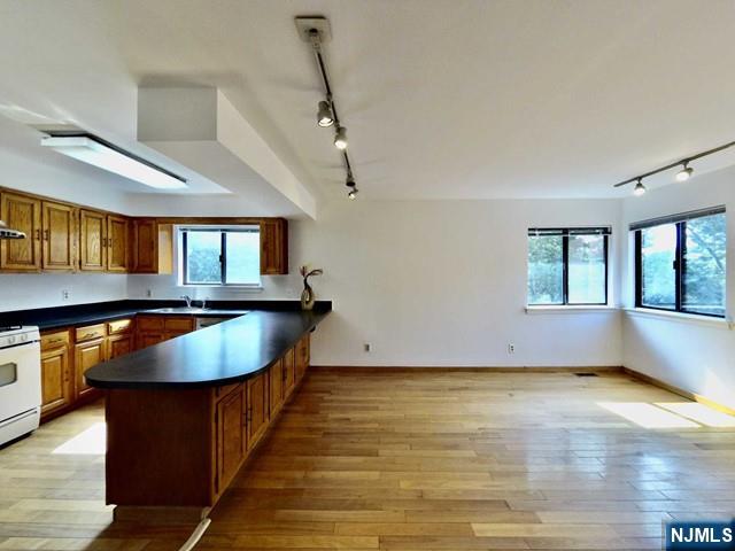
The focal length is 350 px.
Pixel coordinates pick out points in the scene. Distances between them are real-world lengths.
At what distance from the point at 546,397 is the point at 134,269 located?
5305 millimetres

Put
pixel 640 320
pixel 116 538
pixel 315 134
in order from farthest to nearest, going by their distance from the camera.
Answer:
pixel 640 320, pixel 315 134, pixel 116 538

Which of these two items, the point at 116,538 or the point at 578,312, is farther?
the point at 578,312

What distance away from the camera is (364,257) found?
16.1 feet

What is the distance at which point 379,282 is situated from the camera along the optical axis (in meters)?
4.88

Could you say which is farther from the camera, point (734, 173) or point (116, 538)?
point (734, 173)

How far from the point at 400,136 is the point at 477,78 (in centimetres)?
82

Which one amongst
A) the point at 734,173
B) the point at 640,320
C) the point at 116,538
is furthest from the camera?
the point at 640,320

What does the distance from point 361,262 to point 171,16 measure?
3658mm

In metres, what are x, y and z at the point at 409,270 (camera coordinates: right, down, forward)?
(0.58, -0.07, 4.87)

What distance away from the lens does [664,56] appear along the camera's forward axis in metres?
1.69

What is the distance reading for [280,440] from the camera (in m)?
2.87

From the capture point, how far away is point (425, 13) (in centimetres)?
140

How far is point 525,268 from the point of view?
15.9 ft

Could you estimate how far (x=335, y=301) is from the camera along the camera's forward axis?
4906 millimetres

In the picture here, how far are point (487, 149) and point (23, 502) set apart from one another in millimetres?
4005

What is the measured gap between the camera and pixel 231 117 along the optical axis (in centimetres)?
211

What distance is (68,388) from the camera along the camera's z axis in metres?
3.38

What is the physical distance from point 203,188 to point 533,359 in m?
4.94

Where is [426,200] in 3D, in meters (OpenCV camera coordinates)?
(0.82, -1.04, 4.85)

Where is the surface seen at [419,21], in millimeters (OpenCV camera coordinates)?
(215, -1048, 1442)

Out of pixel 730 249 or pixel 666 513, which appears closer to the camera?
pixel 666 513

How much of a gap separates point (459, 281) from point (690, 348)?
2.57 m
